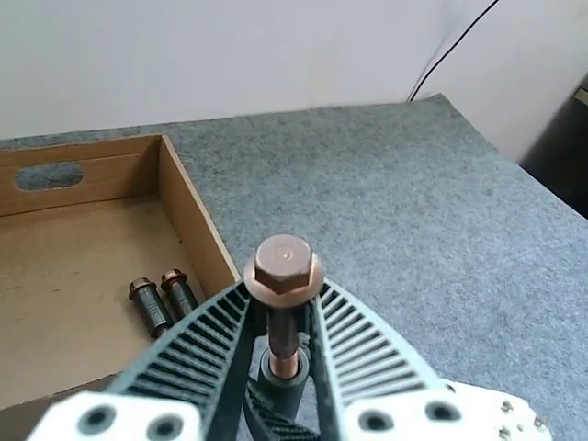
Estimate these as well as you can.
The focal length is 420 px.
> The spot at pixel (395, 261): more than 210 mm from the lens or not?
yes
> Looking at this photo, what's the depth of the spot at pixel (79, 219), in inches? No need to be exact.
14
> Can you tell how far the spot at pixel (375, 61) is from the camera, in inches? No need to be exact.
23
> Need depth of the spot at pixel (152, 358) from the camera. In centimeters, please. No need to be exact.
9
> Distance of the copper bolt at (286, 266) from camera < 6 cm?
no
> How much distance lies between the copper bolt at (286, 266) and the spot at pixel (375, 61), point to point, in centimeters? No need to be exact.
55
